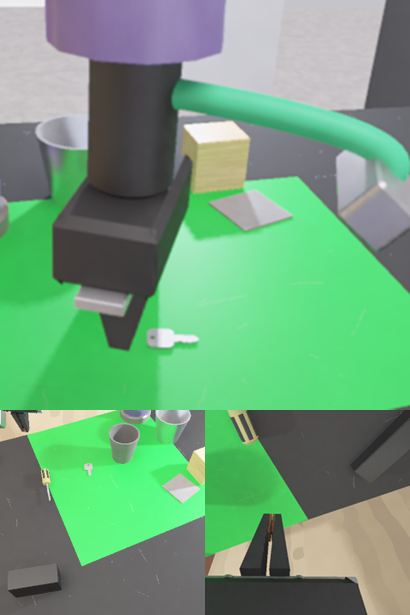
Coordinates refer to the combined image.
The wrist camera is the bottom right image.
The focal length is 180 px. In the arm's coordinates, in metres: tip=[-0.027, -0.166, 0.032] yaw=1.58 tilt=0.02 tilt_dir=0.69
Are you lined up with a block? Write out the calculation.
Block: pixel (395, 441)
Spot straight below the gripper: (276, 458)
Error right in the image ≈ 0.130 m
Error up in the image ≈ 0.031 m
Image right, in the arm's axes = (cos(yaw), sin(yaw)) = (cos(1.58), sin(1.58)) = (-0.009, 1.000)
Image up, in the arm's axes = (-sin(yaw), cos(yaw)) = (-1.000, -0.009)
Move = error right × image right + error up × image up = 0.130 × (-0.009, 1.000) + 0.031 × (-1.000, -0.009) = (-0.032, 0.130) m
Goal = tip + move = (-0.027, -0.166) + (-0.032, 0.130) = (-0.059, -0.036) m
Length of the move = √((-0.032)² + 0.130²) = 0.134 m
Lined up (within 0.02 m)? 0.134 ≥ 0.02, so no
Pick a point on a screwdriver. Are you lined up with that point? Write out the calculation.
Screwdriver: pixel (241, 419)
Spot straight below the gripper: (276, 458)
Error right in the image ≈ -0.035 m
Error up in the image ≈ 0.052 m
Image right, in the arm's axes = (cos(yaw), sin(yaw)) = (cos(1.58), sin(1.58)) = (-0.009, 1.000)
Image up, in the arm's axes = (-sin(yaw), cos(yaw)) = (-1.000, -0.009)
Move = error right × image right + error up × image up = -0.035 × (-0.009, 1.000) + 0.052 × (-1.000, -0.009) = (-0.052, -0.035) m
Goal = tip + move = (-0.027, -0.166) + (-0.052, -0.035) = (-0.079, -0.201) m
Length of the move = √((-0.052)² + (-0.035)²) = 0.063 m
Lined up (within 0.02 m)? 0.063 ≥ 0.02, so no
